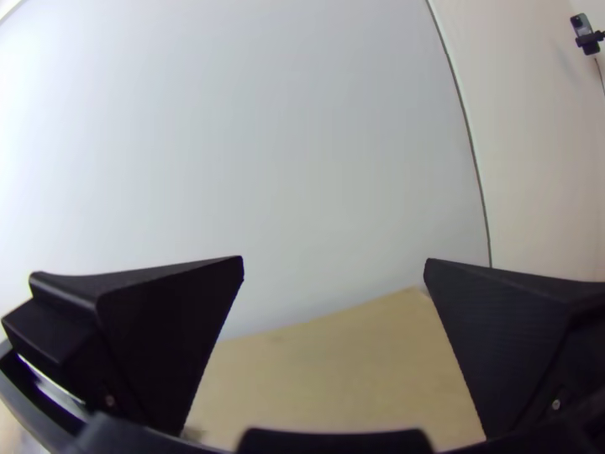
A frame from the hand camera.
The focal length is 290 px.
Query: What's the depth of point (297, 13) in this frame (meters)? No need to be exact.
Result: Point (297, 13) sits about 0.50m away.
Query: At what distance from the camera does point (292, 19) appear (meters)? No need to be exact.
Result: 0.51m or so.
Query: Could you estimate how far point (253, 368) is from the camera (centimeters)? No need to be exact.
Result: It's roughly 46cm from the lens.
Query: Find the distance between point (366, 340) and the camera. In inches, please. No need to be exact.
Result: It's 18in away.
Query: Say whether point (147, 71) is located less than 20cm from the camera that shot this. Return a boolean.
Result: false
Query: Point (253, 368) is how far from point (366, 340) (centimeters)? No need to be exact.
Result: Straight line: 20cm.
